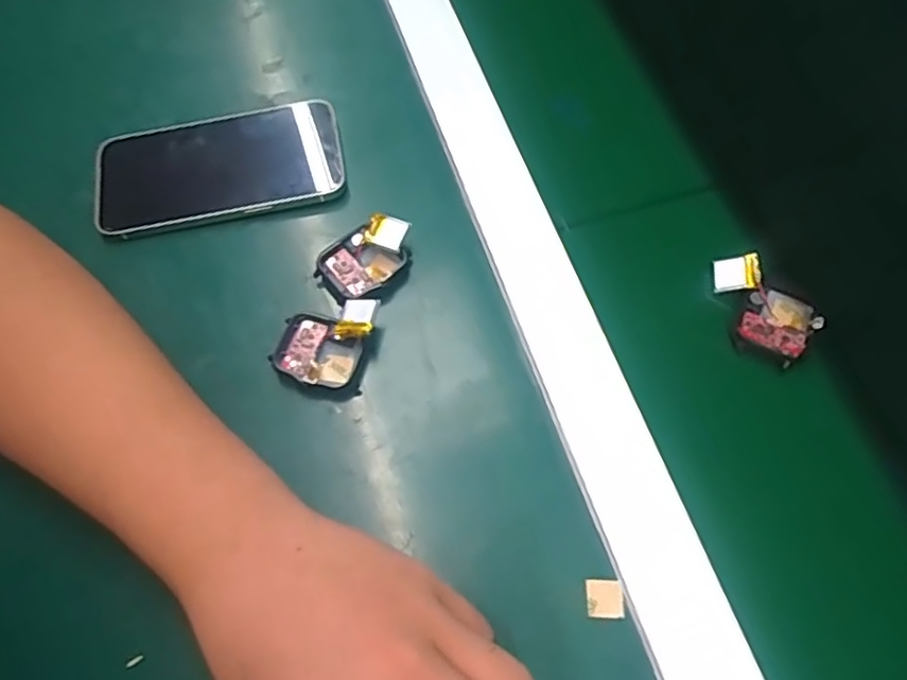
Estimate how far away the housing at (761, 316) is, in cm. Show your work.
Edges: (712, 263), (806, 352)
True span across the view ≈ 6.7 cm
Span in pixels = √((806 - 712)² + (352 - 263)²) = 129 px
Focal length ≈ 660 px
Depth = focal length × true span / span in pixels = 660 × 6.7 / 129 = 34.3 cm
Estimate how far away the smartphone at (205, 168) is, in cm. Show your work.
Edges: (94, 194), (341, 146)
True span across the view ≈ 14.9 cm
Span in pixels = √((341 - 94)² + (194 - 146)²) = 252 px
Depth = focal length × true span / span in pixels = 660 × 14.9 / 252 = 39.0 cm
